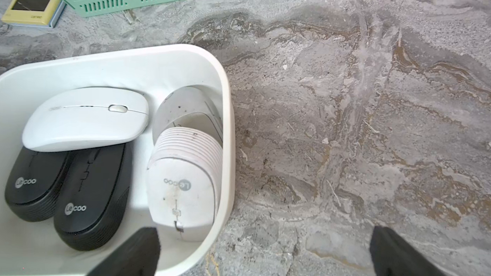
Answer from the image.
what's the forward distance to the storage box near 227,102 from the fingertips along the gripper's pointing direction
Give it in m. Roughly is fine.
About 0.10 metres.

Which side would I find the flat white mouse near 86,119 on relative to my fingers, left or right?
Left.

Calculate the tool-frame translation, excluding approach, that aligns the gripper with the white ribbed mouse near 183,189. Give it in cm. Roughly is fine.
6 centimetres left, 4 centimetres down.

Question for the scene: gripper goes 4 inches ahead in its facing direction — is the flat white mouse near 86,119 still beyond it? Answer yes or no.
Yes.

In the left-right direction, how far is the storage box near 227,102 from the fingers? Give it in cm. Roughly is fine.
3 centimetres left.

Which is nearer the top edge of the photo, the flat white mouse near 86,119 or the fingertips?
The flat white mouse near 86,119.

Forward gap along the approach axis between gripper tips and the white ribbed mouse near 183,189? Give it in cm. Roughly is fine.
About 7 centimetres.

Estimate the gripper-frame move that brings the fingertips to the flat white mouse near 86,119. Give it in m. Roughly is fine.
0.17 metres left, 0.02 metres down, 0.13 metres forward.

